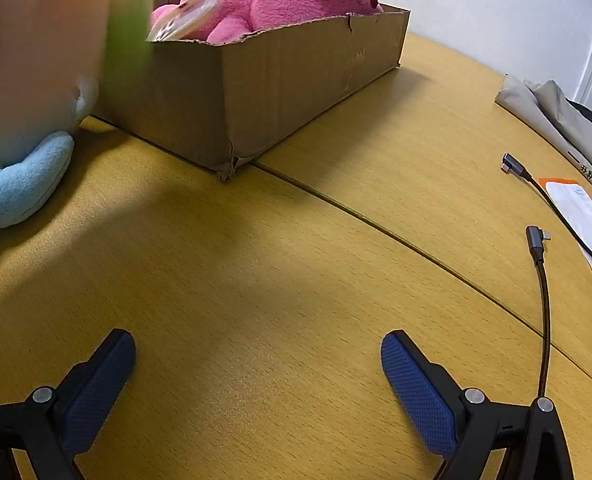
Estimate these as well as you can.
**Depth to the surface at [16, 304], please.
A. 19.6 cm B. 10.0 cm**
B.

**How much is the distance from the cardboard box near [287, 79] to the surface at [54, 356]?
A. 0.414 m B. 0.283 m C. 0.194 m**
C.

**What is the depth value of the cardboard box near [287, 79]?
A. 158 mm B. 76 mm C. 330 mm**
A.

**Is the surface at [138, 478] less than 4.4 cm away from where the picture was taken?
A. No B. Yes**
A.

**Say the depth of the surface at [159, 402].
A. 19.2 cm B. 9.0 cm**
B.

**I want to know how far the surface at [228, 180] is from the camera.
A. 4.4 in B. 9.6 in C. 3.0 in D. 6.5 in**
D.

